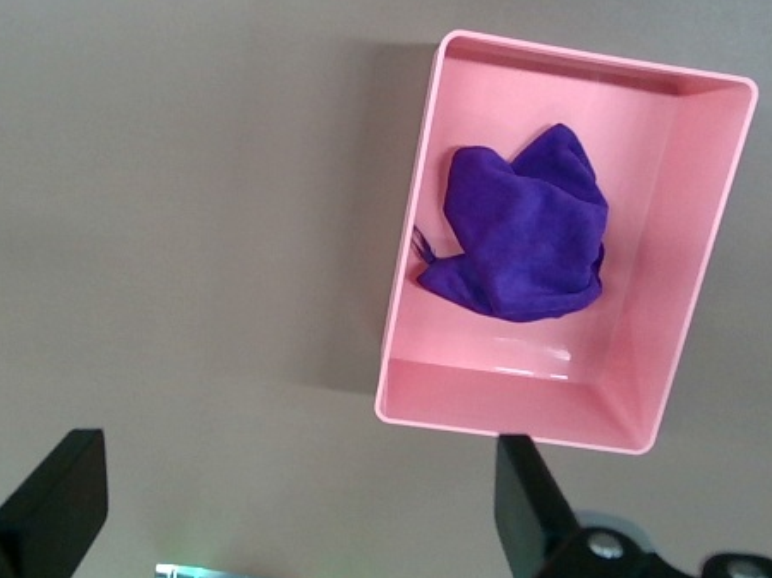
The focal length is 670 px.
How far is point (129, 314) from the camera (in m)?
0.636
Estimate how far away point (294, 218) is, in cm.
61.3
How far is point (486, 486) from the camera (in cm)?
68.6
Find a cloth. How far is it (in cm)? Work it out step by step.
Position in the image: (520, 228)
Edges: (505, 157), (519, 321)
Apparent size = √((519 - 505)² + (321 - 157)²) = 165 px
Actual size ≈ 14.9 cm
Depth = focal length · actual size / apparent size = 670 · 14.9 / 165 = 60.5 cm
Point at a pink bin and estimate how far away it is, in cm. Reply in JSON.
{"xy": [692, 258], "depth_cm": 54.5}
